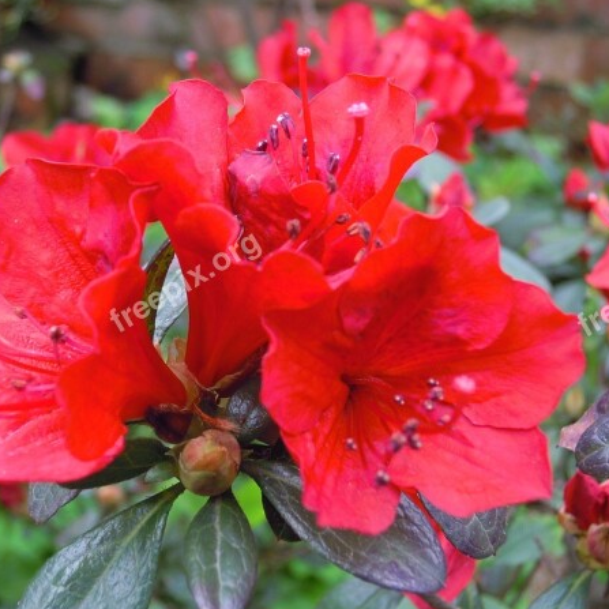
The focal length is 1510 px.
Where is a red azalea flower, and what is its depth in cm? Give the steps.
Position in the image: (41, 334)
Endpoints: (3, 481), (85, 168)
Size in the image = sqrt((85 - 3)^2 + (481 - 168)^2) = 324 px
True size ≈ 5.2 cm
Depth = focal length * true size / size in the image = 1510 * 5.2 / 324 = 24.2 cm
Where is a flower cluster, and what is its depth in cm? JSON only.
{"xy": [286, 318], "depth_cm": 22.4}
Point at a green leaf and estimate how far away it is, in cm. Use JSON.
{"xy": [87, 602], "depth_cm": 24.6}
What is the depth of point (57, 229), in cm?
24.2
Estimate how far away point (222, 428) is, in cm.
24.3
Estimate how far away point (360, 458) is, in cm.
23.7
